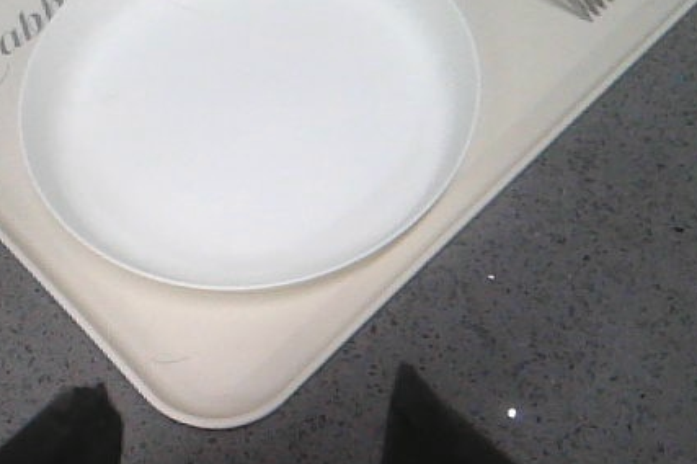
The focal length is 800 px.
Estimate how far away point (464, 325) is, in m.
0.288
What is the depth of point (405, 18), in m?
0.344
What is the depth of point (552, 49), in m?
0.338
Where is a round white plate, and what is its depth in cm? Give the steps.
Pixel: (252, 93)
Edges: (22, 102), (477, 102)
Apparent size = 477 − 22 = 455 px
Actual size ≈ 18.4 cm
Distance from the camera = focal length × actual size ÷ apparent size = 800 × 18.4 ÷ 455 = 32.4 cm
